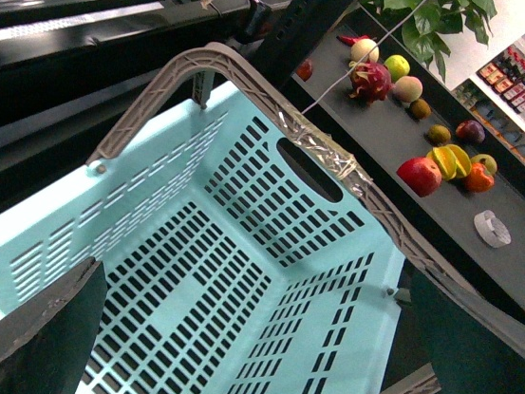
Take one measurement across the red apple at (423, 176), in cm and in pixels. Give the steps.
Physical size ~ 9.2 cm
Opposite edges: (408, 161), (436, 189)
Size in pixels = sqrt((436 - 408)**2 + (189 - 161)**2) = 40 px
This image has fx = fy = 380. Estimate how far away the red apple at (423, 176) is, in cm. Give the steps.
Distance = focal length * physical size / size in pixels = 380 * 9.2 / 40 = 87.4 cm
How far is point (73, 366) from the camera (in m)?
0.085
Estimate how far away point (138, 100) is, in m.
0.258
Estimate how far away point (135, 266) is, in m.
0.470
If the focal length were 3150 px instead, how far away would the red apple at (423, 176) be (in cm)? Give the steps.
Distance = focal length * physical size / size in pixels = 3150 * 9.2 / 40 = 724.5 cm
